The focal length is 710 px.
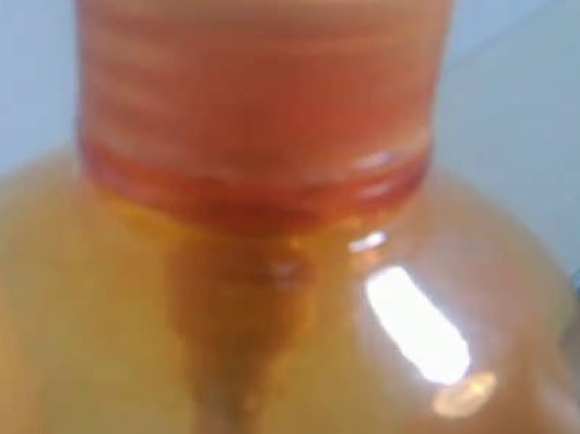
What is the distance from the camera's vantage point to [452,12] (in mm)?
489

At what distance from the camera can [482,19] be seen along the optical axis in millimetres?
499

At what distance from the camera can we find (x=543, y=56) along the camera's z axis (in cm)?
46.0

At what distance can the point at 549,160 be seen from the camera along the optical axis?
37.6 centimetres

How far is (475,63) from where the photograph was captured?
489 millimetres

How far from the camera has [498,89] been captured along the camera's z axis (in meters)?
0.451

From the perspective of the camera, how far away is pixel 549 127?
40.0 centimetres

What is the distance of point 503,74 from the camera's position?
46.4 cm
